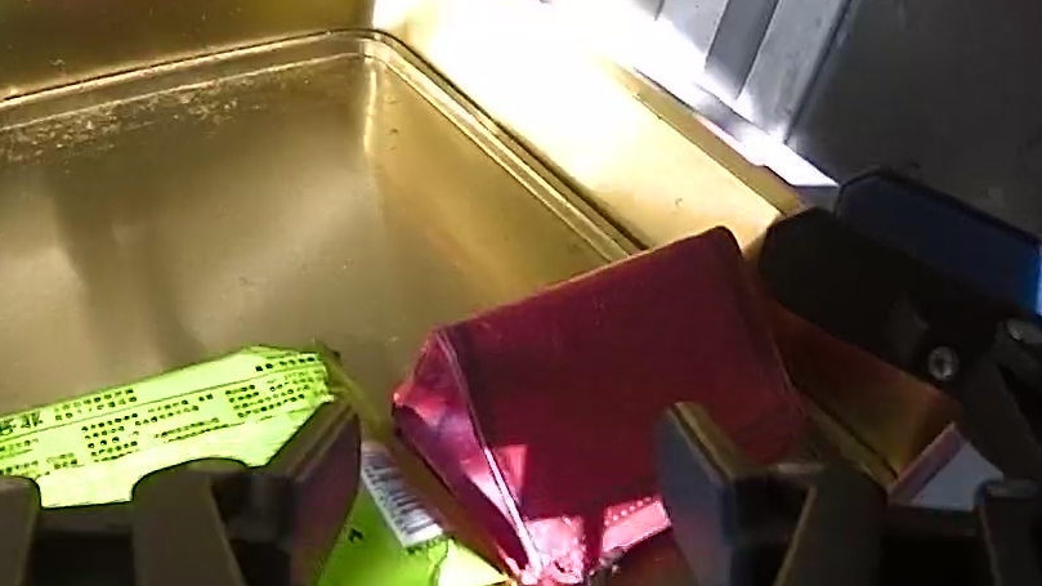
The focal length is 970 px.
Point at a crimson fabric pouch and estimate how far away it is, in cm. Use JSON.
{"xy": [532, 405], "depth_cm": 23.3}
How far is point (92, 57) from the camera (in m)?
0.357
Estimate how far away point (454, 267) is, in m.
0.338
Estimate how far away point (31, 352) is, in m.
0.262
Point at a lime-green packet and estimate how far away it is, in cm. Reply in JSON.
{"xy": [240, 405], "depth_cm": 23.4}
